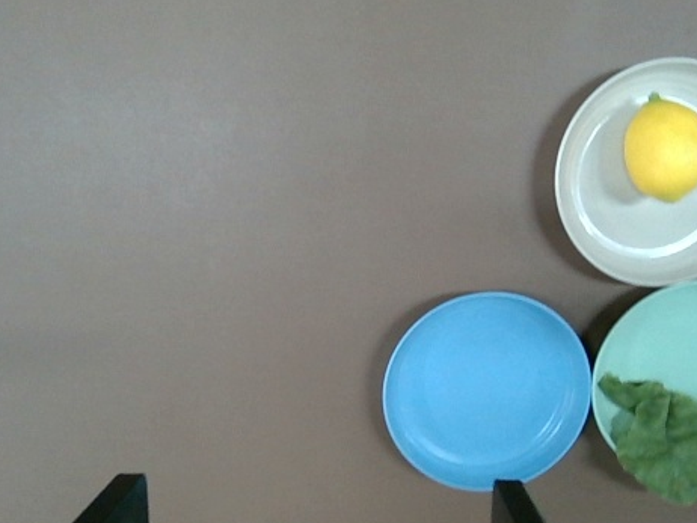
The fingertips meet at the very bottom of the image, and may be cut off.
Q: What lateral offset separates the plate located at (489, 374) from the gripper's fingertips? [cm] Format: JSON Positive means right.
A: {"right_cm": 13.7}
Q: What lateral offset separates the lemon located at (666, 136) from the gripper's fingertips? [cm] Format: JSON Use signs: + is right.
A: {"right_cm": 26.0}
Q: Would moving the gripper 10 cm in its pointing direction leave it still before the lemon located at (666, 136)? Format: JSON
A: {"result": true}
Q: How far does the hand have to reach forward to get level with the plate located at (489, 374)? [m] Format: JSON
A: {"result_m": 0.400}
